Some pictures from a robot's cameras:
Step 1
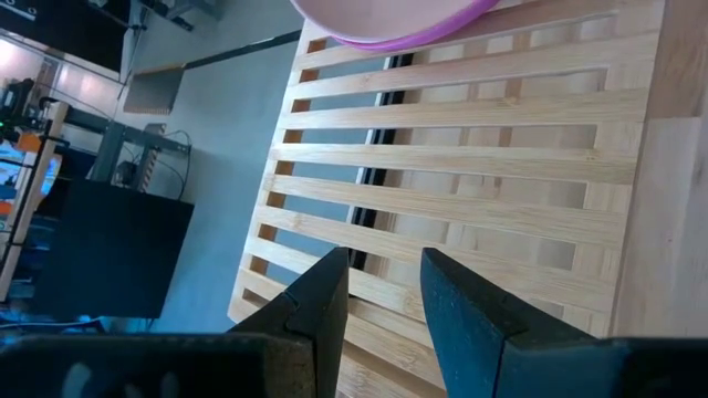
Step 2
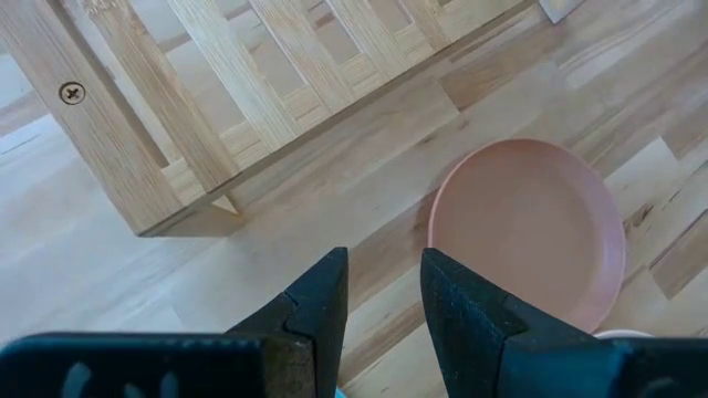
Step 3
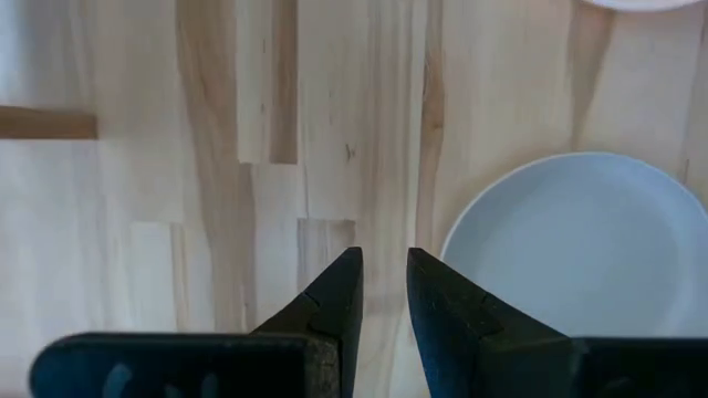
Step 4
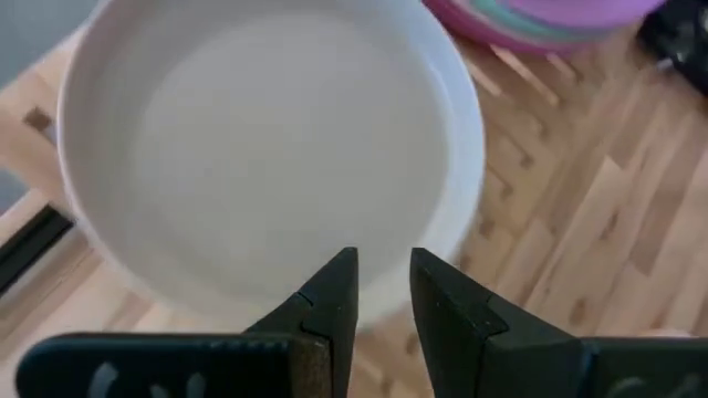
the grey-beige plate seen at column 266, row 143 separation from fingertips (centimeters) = 9.3
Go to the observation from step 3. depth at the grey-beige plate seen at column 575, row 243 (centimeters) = 25.9
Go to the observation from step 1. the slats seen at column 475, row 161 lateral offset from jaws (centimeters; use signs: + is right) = 5.2
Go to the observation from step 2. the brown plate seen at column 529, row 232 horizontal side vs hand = right
